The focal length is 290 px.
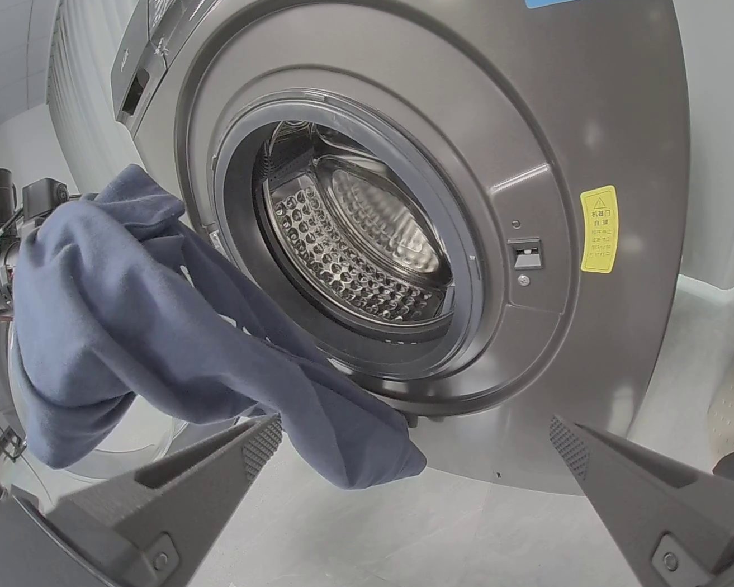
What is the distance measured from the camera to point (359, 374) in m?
0.401

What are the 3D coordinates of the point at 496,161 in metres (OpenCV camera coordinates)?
(0.074, -0.077, 0.147)

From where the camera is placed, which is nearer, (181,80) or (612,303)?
(612,303)

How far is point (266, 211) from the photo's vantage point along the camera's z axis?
400 mm

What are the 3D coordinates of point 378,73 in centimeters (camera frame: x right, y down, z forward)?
(0.3, -13.4, 14.9)

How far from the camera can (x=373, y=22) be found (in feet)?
0.413

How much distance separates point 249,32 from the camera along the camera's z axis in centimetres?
16.6

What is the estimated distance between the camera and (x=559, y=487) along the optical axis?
34.7 cm

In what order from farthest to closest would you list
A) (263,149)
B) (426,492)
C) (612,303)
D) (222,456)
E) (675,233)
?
(426,492)
(263,149)
(612,303)
(675,233)
(222,456)

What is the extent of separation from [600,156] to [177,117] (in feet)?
1.281

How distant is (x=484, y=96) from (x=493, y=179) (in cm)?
4.9

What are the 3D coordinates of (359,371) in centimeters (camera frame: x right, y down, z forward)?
(-1.1, 10.6, 39.3)

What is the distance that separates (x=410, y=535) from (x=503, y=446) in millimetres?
273

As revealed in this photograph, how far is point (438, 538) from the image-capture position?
0.406 metres

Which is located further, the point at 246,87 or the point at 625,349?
the point at 246,87

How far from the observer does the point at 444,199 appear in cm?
17.6

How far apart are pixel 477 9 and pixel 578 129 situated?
0.261 feet

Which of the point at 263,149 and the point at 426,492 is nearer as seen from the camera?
the point at 263,149

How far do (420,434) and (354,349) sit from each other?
0.570ft

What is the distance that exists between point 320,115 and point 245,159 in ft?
0.485

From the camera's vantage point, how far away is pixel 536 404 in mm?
248

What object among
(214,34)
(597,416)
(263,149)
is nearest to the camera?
(214,34)

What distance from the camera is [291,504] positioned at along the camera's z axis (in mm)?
567
